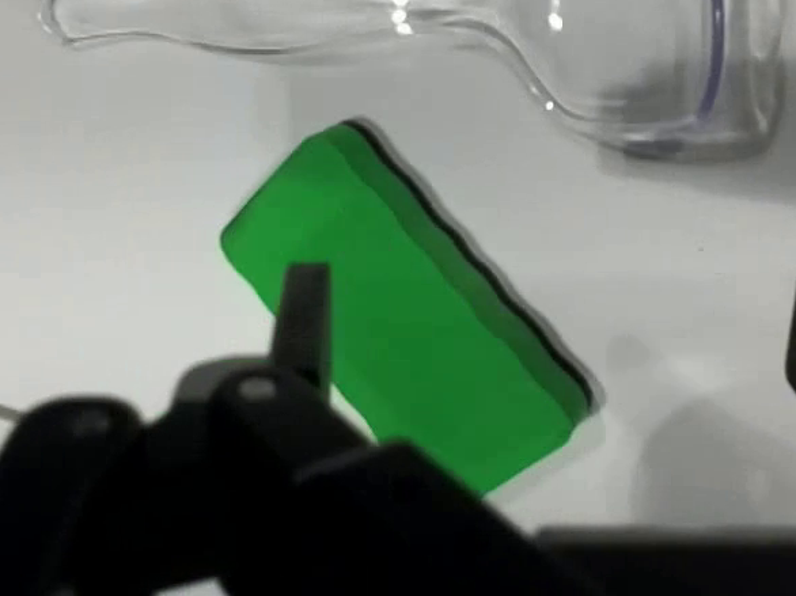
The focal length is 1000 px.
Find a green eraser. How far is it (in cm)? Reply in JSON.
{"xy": [454, 375], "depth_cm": 26.3}
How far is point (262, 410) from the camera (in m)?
0.12
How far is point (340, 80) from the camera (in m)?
0.27
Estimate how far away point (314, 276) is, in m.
0.15
